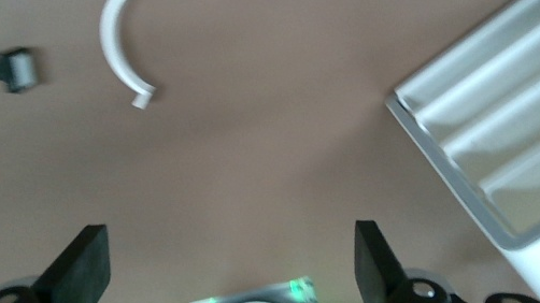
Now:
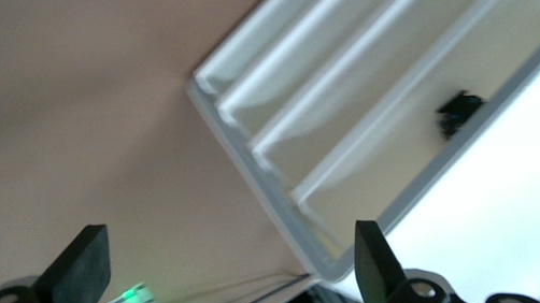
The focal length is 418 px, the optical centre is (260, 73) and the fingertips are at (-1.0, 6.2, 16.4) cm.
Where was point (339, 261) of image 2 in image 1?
[519, 235]
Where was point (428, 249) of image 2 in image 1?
out of view
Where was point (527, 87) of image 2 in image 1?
out of view
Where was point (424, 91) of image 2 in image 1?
out of view
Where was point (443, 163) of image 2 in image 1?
out of view
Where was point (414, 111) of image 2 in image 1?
out of view
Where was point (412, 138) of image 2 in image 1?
out of view
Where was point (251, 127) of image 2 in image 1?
[437, 137]
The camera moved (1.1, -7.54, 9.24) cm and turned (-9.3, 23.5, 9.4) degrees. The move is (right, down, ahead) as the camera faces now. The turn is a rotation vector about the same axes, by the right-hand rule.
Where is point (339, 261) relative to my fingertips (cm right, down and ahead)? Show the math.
Match in image 1: (519, 235)
Lens distortion: small
Corrected for the turn = (519, 235) rotated by (9.3, -23.5, -9.4) degrees = (329, 120)
Parallax in y = 120 − 261 = -141 px
Pixels from centre = 120 − 73 = 47 px
Depth = (focal length × move down − pixels from centre × move ahead) ÷ parallax = (418 × (-7.54) − 47 × 9.24) ÷ (-141) = (-3151.72 − 434.28) ÷ (-141) = -3586 ÷ (-141) = 25.4 cm
Right of the camera = (x − centre x) × depth ÷ focal length = (339 − 260) × 25.4 ÷ 418 = 4.8 cm
Down from the camera = (y − centre y) × depth ÷ focal length = (261 − 73) × 25.4 ÷ 418 = 11.4 cm
From the fingertips = (right, down, depth) − fingertips = (4.8, 11.4, 25.4) − (-1.0, 6.2, 16.4) = (5.8, 5.2, 9.0) cm
Is that point where the fingertips would close? no
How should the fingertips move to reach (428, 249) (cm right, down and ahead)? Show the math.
Match in image 1: out of view, so can't triangulate
Estimated depth ≈ 27.2 cm
Right of the camera ≈ 11.1 cm
Down from the camera ≈ 11.6 cm
From the fingertips = (right, down, depth) − fingertips = (11.1, 11.6, 27.2) − (-1.0, 6.2, 16.4) = (12.1, 5.4, 10.8) cm
Is that point where the fingertips would close? no
